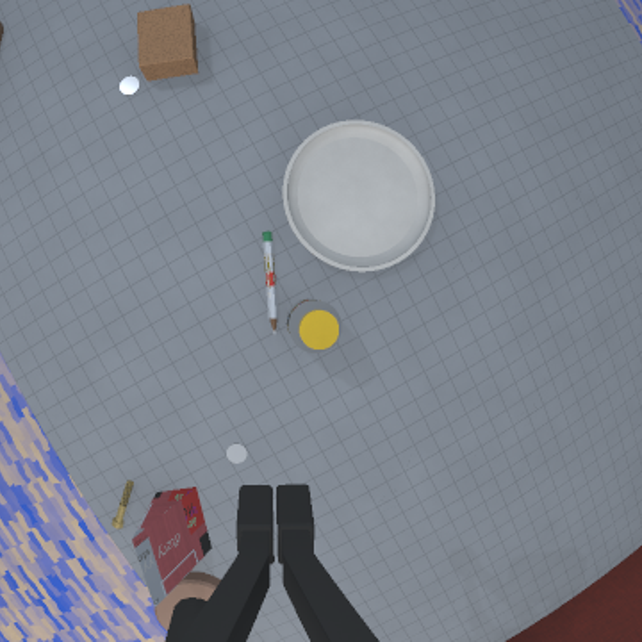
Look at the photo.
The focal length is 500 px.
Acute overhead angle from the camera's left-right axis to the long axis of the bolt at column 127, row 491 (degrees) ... 69 deg
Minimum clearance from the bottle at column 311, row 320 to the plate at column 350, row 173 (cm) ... 3.4 cm
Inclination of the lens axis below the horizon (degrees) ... 83 deg
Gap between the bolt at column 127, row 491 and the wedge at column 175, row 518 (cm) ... 2.4 cm
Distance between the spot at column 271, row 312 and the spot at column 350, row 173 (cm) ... 15.1 cm
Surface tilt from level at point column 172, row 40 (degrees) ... 0 deg
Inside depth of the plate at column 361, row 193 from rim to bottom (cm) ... 1.2 cm
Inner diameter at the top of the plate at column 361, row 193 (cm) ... 13.6 cm
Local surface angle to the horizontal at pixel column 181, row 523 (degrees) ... 68 deg
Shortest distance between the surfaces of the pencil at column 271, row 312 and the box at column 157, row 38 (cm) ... 17.4 cm
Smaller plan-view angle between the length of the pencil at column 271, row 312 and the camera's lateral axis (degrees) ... 86 deg
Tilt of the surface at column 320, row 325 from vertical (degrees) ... 90 deg
